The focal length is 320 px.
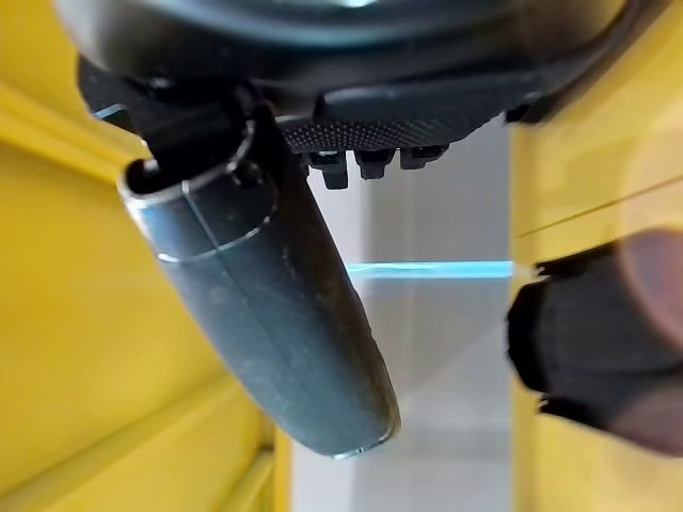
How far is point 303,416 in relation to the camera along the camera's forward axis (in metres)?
0.09

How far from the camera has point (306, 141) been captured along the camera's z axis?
0.08 meters

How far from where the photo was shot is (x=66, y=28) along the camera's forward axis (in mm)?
43

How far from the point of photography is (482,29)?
44 millimetres

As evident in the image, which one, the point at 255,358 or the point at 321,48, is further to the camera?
the point at 255,358

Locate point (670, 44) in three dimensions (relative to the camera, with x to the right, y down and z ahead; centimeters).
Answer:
(28.2, -18.9, 27.0)

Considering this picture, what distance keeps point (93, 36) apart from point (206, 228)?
0.096 ft

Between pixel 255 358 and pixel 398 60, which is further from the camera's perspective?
pixel 255 358

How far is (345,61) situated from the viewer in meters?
0.05

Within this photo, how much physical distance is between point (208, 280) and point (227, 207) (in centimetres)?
1.6

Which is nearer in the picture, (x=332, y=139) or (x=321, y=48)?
(x=321, y=48)

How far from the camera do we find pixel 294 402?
0.267ft

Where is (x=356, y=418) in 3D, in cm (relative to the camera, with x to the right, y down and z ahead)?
(0.4, 4.3, 9.0)

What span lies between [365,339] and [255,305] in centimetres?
3.3

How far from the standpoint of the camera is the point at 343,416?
0.09 meters

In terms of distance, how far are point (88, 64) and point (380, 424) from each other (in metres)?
0.10

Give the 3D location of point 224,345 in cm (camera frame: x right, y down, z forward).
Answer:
(-2.6, 1.8, 7.2)

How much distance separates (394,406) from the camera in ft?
0.34

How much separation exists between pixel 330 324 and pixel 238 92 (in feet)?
0.16

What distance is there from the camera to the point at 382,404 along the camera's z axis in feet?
0.31

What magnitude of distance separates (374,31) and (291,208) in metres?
0.03
